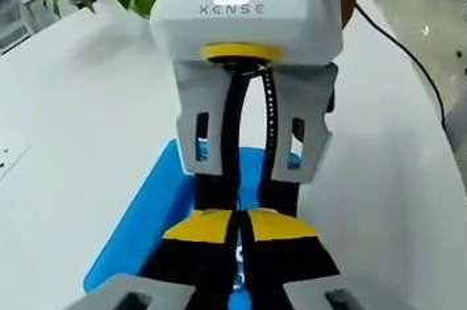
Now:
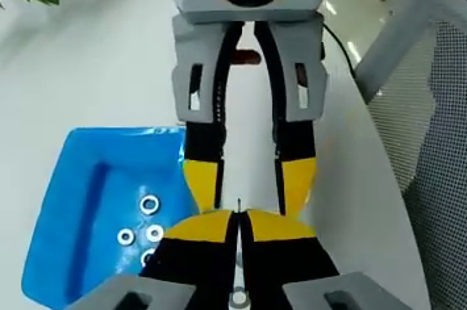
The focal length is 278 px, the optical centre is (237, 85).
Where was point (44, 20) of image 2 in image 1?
[137, 31]
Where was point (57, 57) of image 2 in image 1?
[150, 69]
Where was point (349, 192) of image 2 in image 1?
[431, 236]
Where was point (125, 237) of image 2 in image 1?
hidden
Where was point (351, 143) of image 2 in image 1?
[438, 190]
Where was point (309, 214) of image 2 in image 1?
[395, 253]
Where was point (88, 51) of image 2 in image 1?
hidden
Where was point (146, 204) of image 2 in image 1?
hidden
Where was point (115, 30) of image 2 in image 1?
hidden
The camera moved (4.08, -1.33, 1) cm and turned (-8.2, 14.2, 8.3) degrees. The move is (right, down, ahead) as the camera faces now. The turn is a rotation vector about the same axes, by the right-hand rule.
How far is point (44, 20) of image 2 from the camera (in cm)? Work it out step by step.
Same point in image 1: (137, 31)
Lens distortion: too large to triangulate
Estimated depth: about 56.5 cm
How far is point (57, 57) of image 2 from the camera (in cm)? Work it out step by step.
Same point in image 1: (150, 69)
Lens distortion: too large to triangulate
Estimated depth: about 42.9 cm
